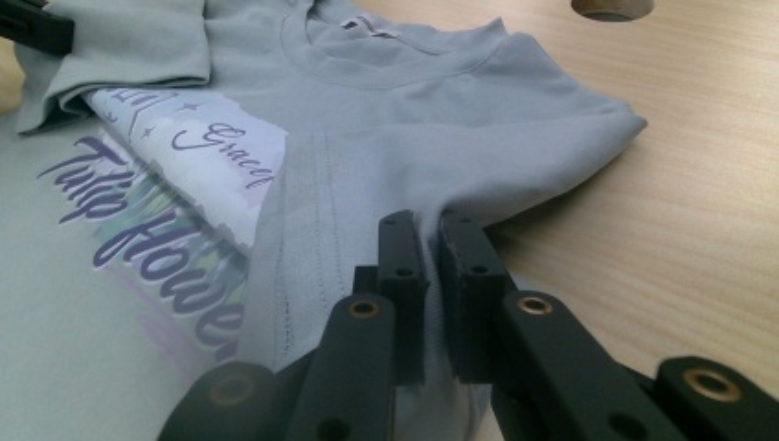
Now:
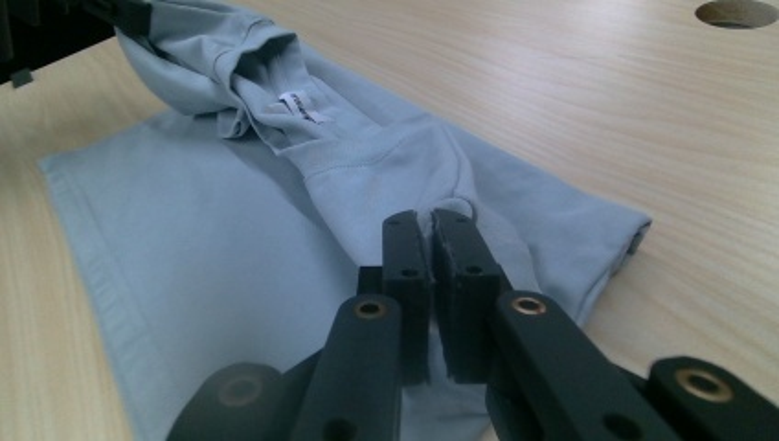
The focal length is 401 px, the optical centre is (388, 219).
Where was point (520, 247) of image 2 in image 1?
hidden
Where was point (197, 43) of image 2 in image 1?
out of view
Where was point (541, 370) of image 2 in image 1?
on the gripper
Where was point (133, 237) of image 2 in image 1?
out of view
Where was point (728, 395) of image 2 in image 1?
on the gripper
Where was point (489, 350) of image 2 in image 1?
on the gripper
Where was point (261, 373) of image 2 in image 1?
on the gripper
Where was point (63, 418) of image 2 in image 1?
out of view
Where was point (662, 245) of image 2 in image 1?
hidden
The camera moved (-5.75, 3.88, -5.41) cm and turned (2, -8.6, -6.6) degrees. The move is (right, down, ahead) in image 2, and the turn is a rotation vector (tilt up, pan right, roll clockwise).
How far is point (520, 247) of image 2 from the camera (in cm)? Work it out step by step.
Same point in image 1: hidden, so can't triangulate
Depth: about 16.7 cm
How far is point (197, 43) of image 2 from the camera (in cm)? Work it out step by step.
Same point in image 1: out of view, so can't triangulate
Depth: about 26.9 cm
